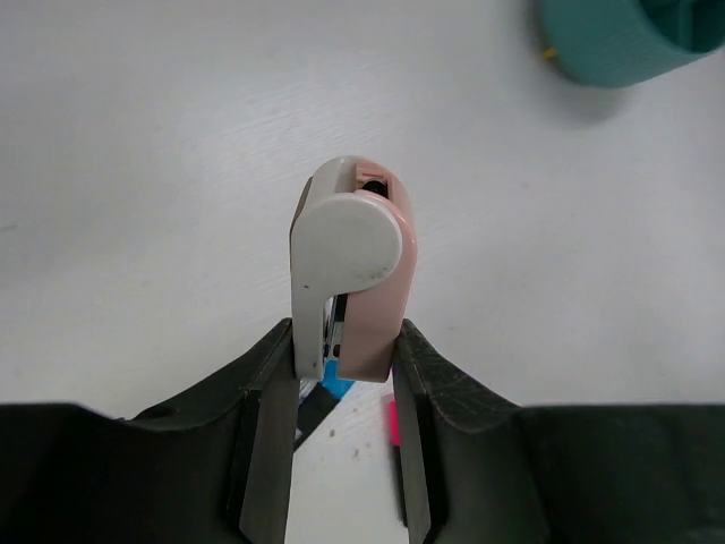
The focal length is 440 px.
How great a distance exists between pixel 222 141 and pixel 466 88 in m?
0.207

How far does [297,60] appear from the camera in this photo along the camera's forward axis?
0.323 metres

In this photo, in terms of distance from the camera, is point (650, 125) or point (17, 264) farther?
point (650, 125)

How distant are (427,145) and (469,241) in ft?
0.288

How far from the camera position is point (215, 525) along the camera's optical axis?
0.230 feet

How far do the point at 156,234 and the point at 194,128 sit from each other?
76 mm

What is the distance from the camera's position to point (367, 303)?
0.114 meters

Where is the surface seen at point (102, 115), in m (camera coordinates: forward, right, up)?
(0.280, -0.168, 0.104)

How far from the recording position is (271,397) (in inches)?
3.81

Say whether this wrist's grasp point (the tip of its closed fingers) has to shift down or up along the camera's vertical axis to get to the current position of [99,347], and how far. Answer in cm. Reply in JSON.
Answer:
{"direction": "down", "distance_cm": 2.8}

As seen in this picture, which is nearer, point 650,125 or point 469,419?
point 469,419

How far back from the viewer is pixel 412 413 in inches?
3.64

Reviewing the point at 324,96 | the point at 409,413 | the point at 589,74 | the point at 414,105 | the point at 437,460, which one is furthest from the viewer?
the point at 589,74

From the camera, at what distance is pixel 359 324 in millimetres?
119

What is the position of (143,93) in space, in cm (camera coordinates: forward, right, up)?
(28.8, -14.6, 12.1)

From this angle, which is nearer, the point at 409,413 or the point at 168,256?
the point at 409,413

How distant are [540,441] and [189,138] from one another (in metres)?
0.315

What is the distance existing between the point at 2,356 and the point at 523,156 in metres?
0.415

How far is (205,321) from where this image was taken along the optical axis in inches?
12.04

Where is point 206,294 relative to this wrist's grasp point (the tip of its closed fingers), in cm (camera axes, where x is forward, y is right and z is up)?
(15.6, -10.4, 0.5)

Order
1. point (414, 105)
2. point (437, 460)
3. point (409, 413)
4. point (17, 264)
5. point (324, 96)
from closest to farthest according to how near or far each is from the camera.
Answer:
point (437, 460) < point (409, 413) < point (17, 264) < point (324, 96) < point (414, 105)

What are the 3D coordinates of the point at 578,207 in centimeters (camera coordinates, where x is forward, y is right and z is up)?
(42.1, 20.3, 6.7)

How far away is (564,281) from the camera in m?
0.417

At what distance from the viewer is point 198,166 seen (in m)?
0.301

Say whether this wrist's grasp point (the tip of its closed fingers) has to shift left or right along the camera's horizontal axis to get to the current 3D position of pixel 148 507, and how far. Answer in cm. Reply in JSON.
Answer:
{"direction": "left", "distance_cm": 1.9}

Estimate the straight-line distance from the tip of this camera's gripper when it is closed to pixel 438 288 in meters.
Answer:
0.230

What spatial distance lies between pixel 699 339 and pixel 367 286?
53.5 cm
